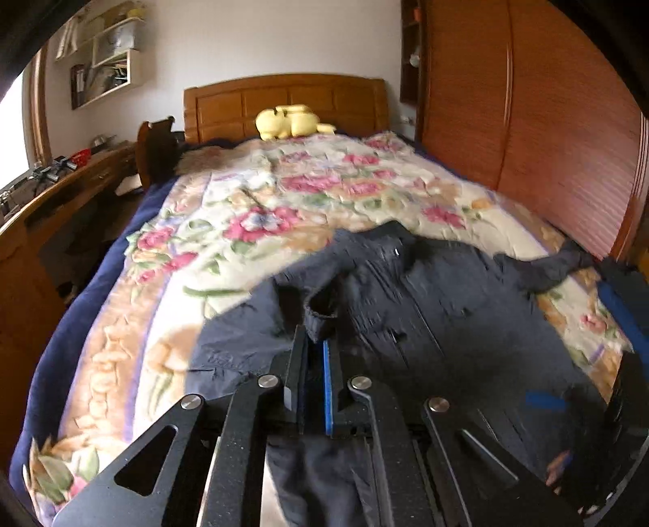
The yellow plush toy at pixel (288, 122) is how far from the camera, in mm? A rough figure will do. Answer in a sentence.
=> It's roughly 1246 mm from the lens.
Quick one: depth of pixel (258, 386), in mm? A rough figure will do. Answer in a sentence.
=> I'd estimate 73 mm.
For this image, determine the depth of the wooden headboard at pixel (284, 101). [mm] A rough figure will do. Tell me briefly.
=> Roughly 1371 mm from the viewpoint.
What is the distance between the camera and the chair at pixel (156, 146), in mm? A rough figure will do. Tell me briefly.
=> Estimated at 894 mm.
